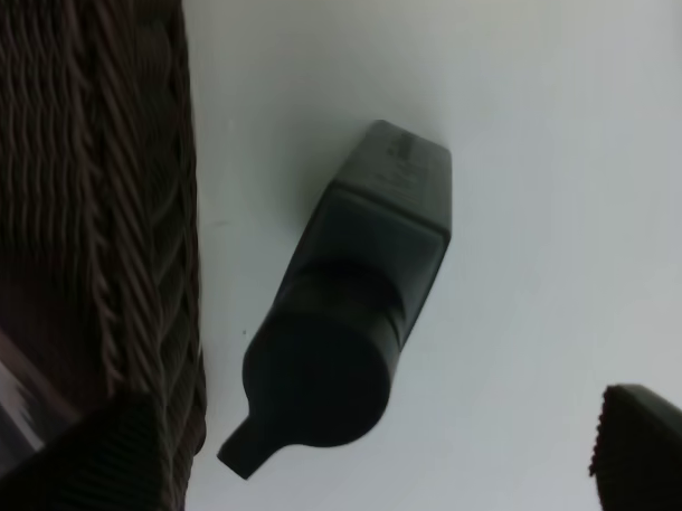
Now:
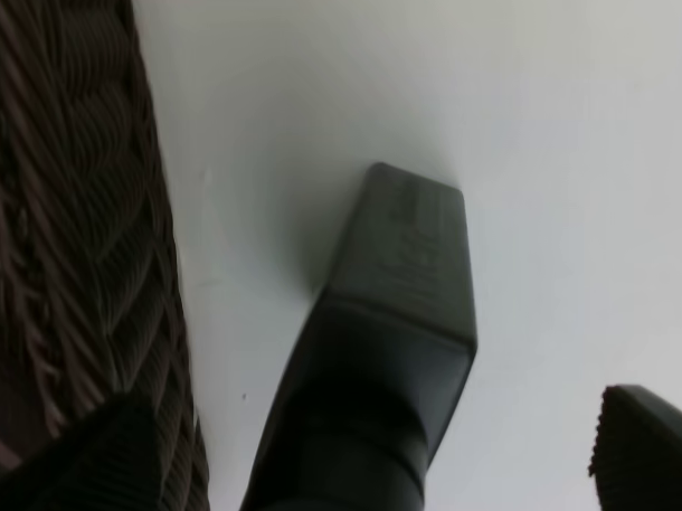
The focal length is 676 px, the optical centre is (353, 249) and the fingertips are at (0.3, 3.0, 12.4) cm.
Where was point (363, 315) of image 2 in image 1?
[362, 203]
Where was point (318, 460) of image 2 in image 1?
[319, 296]
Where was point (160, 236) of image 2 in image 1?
[185, 171]
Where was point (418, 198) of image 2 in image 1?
[413, 145]
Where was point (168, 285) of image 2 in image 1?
[188, 217]
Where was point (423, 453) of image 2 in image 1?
[400, 323]
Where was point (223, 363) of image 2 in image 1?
[228, 300]
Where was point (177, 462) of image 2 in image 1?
[181, 383]
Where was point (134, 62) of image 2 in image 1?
[178, 13]
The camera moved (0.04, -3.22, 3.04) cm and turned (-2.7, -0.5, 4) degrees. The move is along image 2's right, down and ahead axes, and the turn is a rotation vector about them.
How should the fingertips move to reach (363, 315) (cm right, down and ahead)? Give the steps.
Match in image 1: (362, 203)
Lens distortion: small
Without the rotation = (362, 203) rotated by (2.7, 0.5, -4) degrees = (364, 170)
Shift in y = 170 - 315 = -145 px
Pixels from centre = 170 - 249 = -79 px
Depth = (focal length × move down - pixels from centre × move ahead) / shift = (676 × (-3.22) - (-79) × 3.04) / (-145) = (-2176.72 - (-240.16)) / (-145) = -1936.56 / (-145) = 13.4 cm
Right of the camera = (x - centre x) × depth / focal length = (363 - 353) × 13.4 / 676 = 0.2 cm
Down from the camera = (y - centre y) × depth / focal length = (315 - 249) × 13.4 / 676 = 1.3 cm
Offset = (right, down, depth) - fingertips = (0.2, 1.3, 13.4) - (0.3, 3.0, 12.4) = (-0.1, -1.7, 1.0) cm
Is that point where the fingertips would close? no
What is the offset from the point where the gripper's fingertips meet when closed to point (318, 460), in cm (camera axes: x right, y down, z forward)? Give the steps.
Match in image 1: (319, 296)
Lens distortion: small
Without the rotation = (319, 296) rotated by (2.7, 0.5, -4) degrees = (327, 266)
Shift in y = 266 - 460 = -194 px
Pixels from centre = 266 - 249 = 17 px
Depth = (focal length × move down - pixels from centre × move ahead) / shift = (676 × (-3.22) - 17 × 3.04) / (-194) = (-2176.72 - 51.68) / (-194) = -2228.4 / (-194) = 11.5 cm
Right of the camera = (x - centre x) × depth / focal length = (318 - 353) × 11.5 / 676 = -0.6 cm
Down from the camera = (y - centre y) × depth / focal length = (460 - 249) × 11.5 / 676 = 3.6 cm
Offset = (right, down, depth) - fingertips = (-0.6, 3.6, 11.5) - (0.3, 3.0, 12.4) = (-0.9, 0.6, -0.9) cm
Is that point where the fingertips would close? yes
